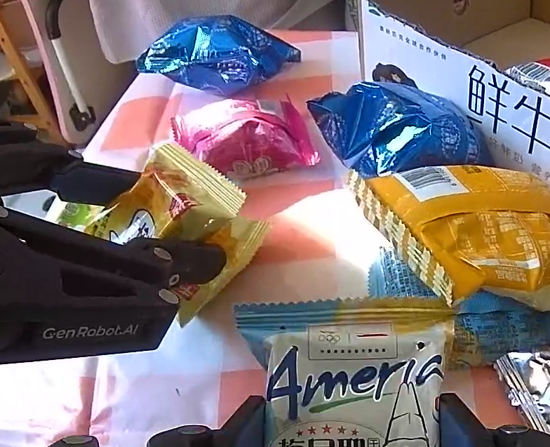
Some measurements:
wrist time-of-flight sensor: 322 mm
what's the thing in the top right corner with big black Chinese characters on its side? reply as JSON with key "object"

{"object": "open cardboard box"}

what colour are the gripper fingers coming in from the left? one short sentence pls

The gripper fingers are black.

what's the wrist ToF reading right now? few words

322 mm

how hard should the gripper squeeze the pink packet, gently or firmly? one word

Gently

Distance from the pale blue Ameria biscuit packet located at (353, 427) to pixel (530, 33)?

14.1 inches

